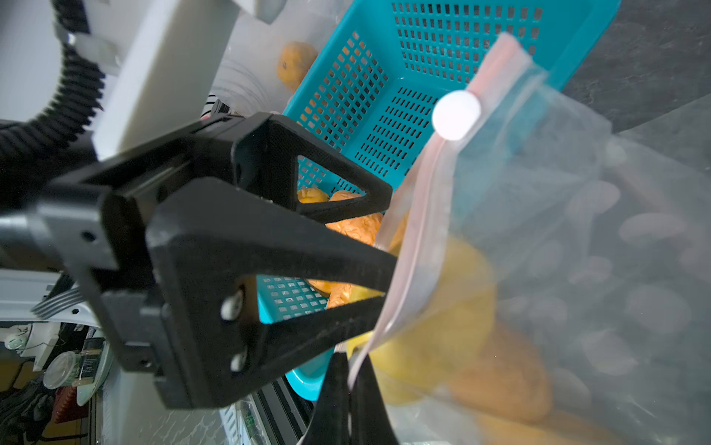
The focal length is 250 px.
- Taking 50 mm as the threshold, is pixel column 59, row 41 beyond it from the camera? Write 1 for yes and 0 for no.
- 1
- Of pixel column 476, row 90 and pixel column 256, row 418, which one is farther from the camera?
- pixel column 256, row 418
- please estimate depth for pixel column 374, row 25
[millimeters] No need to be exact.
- about 313 mm
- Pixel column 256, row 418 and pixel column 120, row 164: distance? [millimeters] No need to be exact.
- about 390 mm
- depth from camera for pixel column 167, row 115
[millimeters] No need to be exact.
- about 82 mm
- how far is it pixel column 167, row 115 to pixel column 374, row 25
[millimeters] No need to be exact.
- about 317 mm
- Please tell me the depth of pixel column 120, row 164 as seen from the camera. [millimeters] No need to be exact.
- about 65 mm
